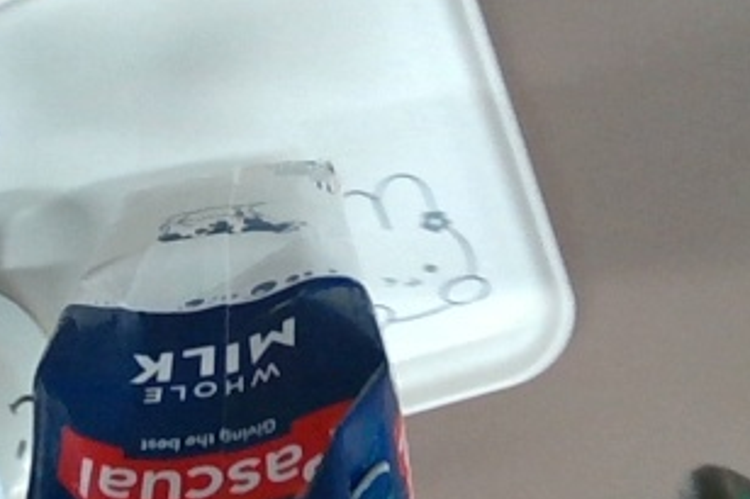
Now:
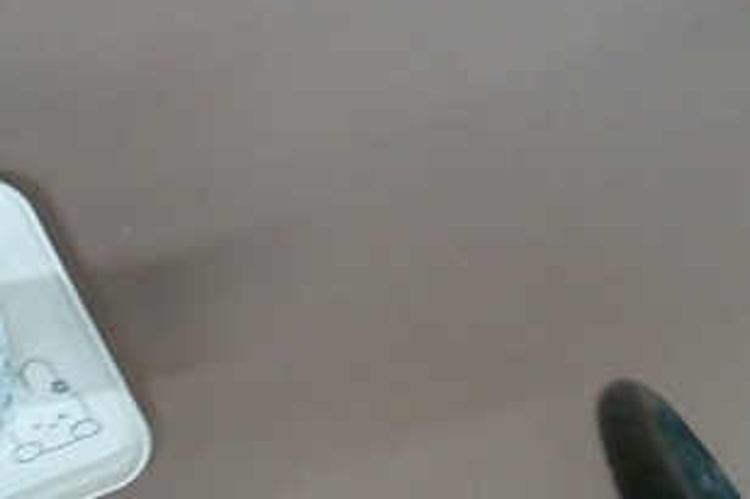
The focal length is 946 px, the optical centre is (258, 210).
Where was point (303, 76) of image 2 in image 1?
out of view
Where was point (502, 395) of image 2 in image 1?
out of view
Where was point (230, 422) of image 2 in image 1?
[696, 298]
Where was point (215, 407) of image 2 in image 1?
[677, 273]
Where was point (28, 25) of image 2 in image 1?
out of view
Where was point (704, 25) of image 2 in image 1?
out of view
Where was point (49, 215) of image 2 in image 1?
out of view
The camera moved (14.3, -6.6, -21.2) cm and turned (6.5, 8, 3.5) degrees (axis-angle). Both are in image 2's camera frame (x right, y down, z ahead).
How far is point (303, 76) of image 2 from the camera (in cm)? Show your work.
In image 1: out of view, so can't triangulate
Estimated depth: about 54.1 cm
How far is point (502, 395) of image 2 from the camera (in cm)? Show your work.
In image 1: out of view, so can't triangulate
Estimated depth: about 60.6 cm
